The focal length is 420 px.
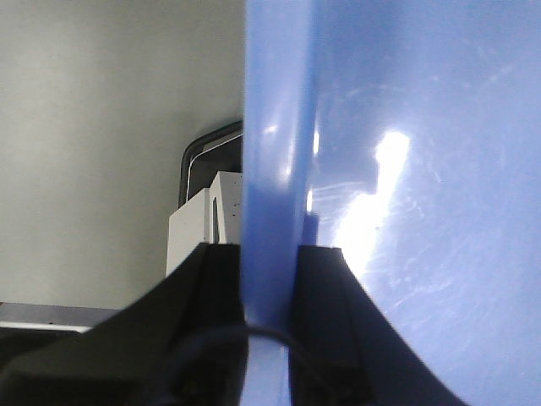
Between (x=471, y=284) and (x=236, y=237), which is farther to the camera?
(x=236, y=237)

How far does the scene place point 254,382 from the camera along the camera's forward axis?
11.4 centimetres

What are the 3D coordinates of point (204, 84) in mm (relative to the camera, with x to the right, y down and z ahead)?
(-132, -235, 977)

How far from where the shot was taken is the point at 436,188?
16.2cm

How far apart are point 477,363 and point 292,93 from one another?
16.0 centimetres

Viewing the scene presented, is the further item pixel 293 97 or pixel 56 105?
pixel 56 105

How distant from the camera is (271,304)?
3.80 inches

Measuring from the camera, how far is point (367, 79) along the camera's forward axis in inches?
5.80

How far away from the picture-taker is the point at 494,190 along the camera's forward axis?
0.539 feet

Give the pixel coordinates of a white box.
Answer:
[204, 229]

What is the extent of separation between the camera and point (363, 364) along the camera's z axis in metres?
0.07

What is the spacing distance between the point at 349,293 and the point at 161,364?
0.04 m

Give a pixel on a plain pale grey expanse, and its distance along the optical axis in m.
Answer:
(102, 127), 0.987 m

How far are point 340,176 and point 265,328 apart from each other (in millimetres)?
76

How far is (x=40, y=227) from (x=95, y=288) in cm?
21.3

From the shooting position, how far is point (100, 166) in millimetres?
1022

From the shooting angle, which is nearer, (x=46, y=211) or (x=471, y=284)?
(x=471, y=284)

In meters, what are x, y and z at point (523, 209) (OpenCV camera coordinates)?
(0.105, 0.010, 0.166)

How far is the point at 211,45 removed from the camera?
954 mm
